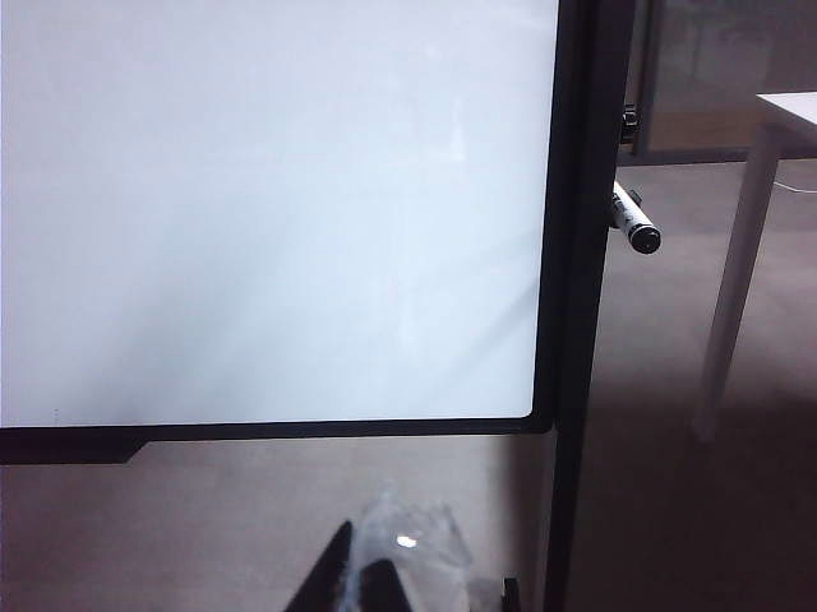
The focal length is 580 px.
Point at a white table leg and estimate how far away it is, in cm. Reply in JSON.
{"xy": [741, 255], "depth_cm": 115.6}
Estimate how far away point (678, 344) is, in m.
1.72
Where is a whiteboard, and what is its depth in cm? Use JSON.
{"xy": [268, 204], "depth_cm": 37.3}
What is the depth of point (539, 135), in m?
0.35
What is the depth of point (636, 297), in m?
1.97
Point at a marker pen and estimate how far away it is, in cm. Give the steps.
Location: (636, 219)
Opposite edges: (613, 191), (650, 253)
Apparent span = √((650 - 613)² + (253 - 191)²) = 72 px
Physical span ≈ 4.6 cm
Distance = focal length × physical span / apparent span = 580 × 4.6 / 72 = 37.1 cm
